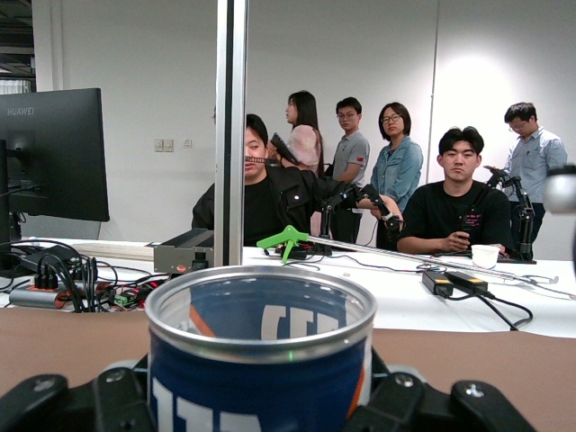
- the vertical metal post @ 231,126 z-depth (cm): 52.1
- the white desk @ 395,297 depth from viewpoint (cm): 79.0
- distance camera to the white wall @ 135,54 (cm): 337.0
- depth to the dark monitor @ 54,153 (cm): 85.0
- camera depth of point 509,258 (cm): 120.8
- the dark monitor @ 54,153 → the white wall @ 135,54 length (cm): 305.2
- which nearer point 23,201 or point 462,55: point 23,201
- depth diff point 288,303 - point 429,412 (cm): 4.6
